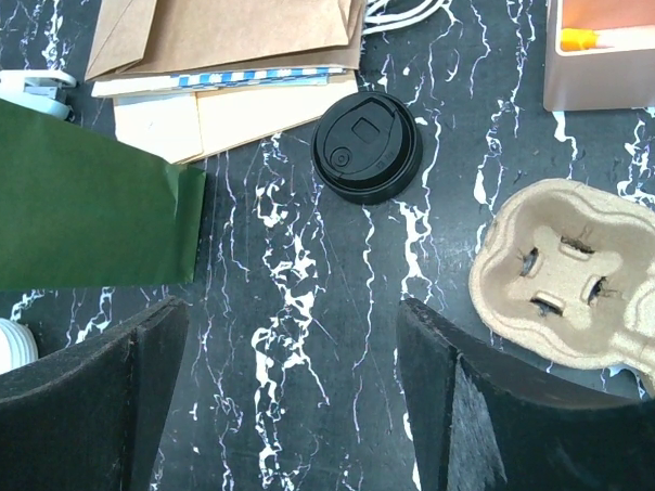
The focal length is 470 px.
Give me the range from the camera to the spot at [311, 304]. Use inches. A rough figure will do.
That's 16 inches.

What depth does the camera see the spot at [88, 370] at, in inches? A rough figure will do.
About 3 inches from the camera.

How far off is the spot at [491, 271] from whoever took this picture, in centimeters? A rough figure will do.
I'd say 31 centimeters.

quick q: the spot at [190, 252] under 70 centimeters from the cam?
yes

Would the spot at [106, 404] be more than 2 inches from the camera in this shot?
yes

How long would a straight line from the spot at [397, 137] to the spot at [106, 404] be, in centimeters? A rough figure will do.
About 31 centimeters.

